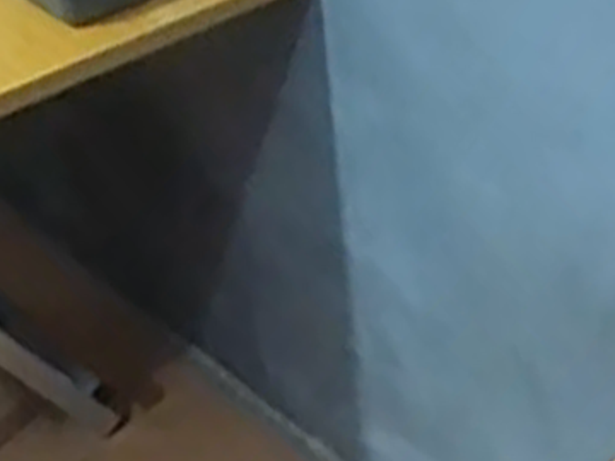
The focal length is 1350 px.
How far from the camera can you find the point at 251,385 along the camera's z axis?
1.27 m

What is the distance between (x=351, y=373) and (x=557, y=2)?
0.46 meters

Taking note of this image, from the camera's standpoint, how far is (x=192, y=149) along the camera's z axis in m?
1.42

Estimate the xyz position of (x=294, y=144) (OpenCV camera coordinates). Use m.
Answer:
(-0.010, -0.067, 1.061)

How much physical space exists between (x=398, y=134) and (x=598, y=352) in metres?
0.21

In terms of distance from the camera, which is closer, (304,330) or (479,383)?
(479,383)

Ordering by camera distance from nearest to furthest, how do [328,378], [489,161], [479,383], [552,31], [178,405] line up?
1. [552,31]
2. [489,161]
3. [479,383]
4. [328,378]
5. [178,405]

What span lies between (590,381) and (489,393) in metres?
0.12

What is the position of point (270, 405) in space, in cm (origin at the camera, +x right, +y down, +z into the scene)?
(-3.4, 16.4, 125.6)

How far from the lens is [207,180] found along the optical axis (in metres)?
1.46

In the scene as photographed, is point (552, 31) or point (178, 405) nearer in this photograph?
point (552, 31)

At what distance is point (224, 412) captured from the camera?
127.9 cm

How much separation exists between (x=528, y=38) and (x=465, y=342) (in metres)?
0.28

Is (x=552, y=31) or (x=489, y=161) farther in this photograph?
(x=489, y=161)

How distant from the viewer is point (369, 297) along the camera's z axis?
1072 millimetres

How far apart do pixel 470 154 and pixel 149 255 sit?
2.193 ft

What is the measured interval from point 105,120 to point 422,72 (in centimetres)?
53.6

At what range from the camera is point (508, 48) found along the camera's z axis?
0.82 m

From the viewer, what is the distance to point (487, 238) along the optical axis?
36.40 inches

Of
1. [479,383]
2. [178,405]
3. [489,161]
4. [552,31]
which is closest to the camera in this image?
[552,31]

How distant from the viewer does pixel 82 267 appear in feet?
4.88

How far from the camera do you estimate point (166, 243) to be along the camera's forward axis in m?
1.50

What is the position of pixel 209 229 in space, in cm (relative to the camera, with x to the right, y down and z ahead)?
(-10.9, -0.1, 150.0)
